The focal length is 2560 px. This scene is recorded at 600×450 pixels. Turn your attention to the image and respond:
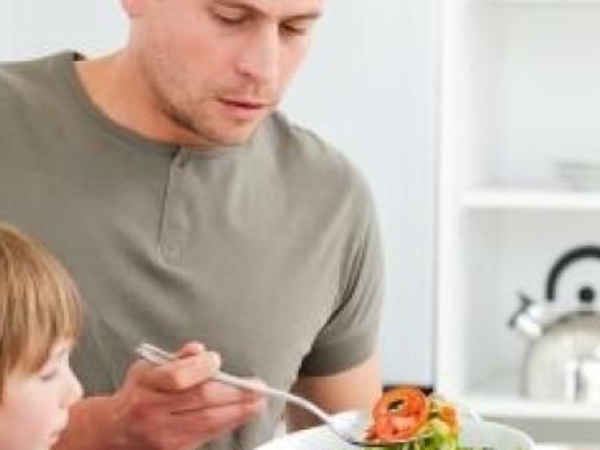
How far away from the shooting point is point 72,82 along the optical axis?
8.63 ft

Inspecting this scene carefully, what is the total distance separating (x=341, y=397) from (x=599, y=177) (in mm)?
1776

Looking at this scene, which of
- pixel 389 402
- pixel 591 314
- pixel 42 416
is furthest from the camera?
pixel 591 314

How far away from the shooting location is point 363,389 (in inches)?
110

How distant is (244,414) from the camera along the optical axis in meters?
2.38

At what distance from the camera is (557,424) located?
474cm

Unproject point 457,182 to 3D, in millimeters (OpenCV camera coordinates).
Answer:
(271, -74, 4436)

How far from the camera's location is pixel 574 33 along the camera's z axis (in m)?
4.81

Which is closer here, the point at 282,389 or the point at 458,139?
the point at 282,389

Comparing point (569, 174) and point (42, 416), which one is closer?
point (42, 416)

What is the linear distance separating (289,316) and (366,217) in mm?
158

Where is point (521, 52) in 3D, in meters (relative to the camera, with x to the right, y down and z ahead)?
(0.42, -0.32, 4.83)

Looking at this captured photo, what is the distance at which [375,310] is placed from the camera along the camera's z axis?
9.12ft

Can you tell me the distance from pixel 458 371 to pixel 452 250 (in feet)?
0.76

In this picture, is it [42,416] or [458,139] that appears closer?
[42,416]

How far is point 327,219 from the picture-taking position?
2.65 m

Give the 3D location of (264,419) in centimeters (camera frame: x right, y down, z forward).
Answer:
(-4, 21, 271)

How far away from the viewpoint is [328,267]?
265cm

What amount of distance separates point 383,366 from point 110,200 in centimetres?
189

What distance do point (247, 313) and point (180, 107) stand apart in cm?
22

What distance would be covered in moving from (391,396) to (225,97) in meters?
0.33

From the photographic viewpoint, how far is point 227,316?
2578 millimetres

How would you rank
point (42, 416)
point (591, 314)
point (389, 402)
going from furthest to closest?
point (591, 314), point (389, 402), point (42, 416)
